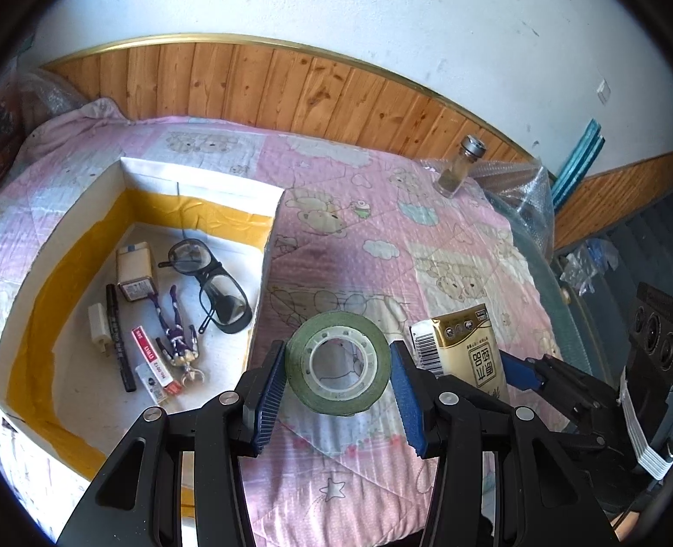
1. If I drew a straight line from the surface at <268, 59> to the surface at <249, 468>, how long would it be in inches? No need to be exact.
28
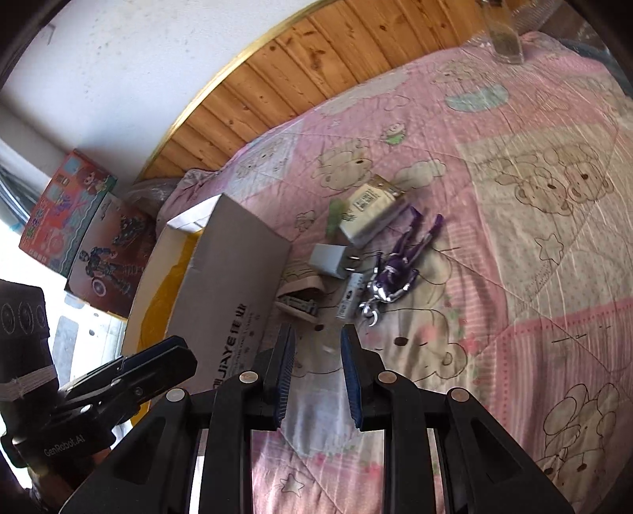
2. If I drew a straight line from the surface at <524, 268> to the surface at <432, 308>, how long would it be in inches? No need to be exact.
4
